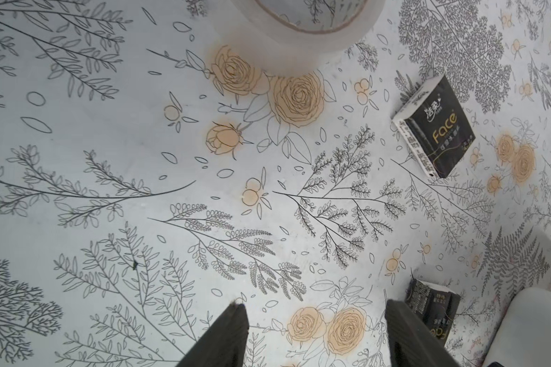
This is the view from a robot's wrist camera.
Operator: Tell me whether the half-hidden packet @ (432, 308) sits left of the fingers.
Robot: no
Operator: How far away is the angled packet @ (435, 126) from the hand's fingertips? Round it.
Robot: roughly 15 cm
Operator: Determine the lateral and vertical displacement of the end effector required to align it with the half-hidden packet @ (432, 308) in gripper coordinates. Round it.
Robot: 10 cm to the right; 10 cm down
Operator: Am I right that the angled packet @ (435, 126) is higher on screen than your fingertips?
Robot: yes
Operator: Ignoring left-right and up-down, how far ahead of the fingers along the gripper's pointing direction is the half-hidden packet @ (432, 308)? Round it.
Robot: roughly 7 cm
